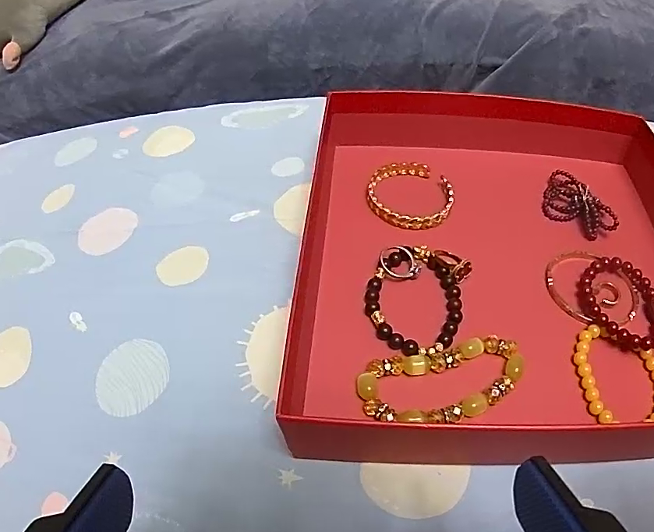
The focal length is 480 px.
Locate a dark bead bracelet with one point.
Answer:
(416,298)

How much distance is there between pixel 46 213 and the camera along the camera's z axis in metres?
0.347

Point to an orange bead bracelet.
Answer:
(623, 376)

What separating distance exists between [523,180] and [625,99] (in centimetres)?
63.8

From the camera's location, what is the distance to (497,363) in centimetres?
23.1

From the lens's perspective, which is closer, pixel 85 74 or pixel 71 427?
pixel 71 427

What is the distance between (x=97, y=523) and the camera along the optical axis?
0.082 meters

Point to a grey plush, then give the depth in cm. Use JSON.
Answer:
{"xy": [26, 1], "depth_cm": 74.6}

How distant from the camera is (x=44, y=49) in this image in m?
0.775

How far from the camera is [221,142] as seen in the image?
0.379m

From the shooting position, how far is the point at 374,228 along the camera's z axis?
0.299 meters

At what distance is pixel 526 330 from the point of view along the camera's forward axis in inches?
9.57

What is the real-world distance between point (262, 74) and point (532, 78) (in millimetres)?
463

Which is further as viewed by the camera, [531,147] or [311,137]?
[311,137]

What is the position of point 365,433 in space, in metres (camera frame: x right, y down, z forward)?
(0.015, 0.064, 0.176)

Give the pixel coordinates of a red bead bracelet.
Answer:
[623,302]

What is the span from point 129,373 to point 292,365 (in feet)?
0.350

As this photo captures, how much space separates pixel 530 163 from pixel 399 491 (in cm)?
25.6

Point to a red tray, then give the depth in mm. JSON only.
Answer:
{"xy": [514, 438], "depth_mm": 169}

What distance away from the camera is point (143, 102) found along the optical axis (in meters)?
0.800

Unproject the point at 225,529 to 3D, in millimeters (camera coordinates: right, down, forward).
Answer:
(-46, 117, 189)

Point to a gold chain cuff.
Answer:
[410,194]
